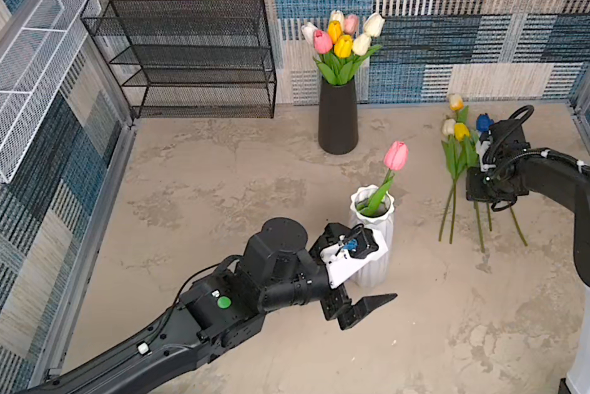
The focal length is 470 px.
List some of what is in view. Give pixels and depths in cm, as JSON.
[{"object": "cream white tulip", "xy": [374, 22], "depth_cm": 92.8}, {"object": "black cylindrical vase", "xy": [338, 124], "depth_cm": 112.4}, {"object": "black wire shelf rack", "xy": [179, 47], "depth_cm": 113.1}, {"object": "white wire mesh basket", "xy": [60, 26], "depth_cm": 91.3}]
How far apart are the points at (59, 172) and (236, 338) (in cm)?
64.8
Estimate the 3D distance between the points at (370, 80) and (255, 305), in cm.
78.4
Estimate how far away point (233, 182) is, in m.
1.092
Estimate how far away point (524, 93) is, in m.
1.287
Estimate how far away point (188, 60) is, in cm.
116.3
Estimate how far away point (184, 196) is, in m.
1.070
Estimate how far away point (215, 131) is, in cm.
119.1
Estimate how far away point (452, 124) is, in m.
1.166
